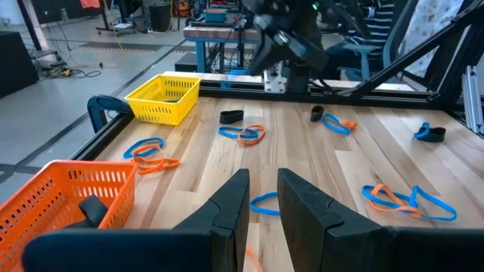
In the picture from the camera on the wrist, what's the up/down difference between the orange basket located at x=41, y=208 and the gripper's direction line (cm)?
down 12.0
can u tell if the orange basket is left or right of gripper
left
Quick check: fingertips to the orange basket, along the approach axis, how far (cm)? Just the number.
14.1
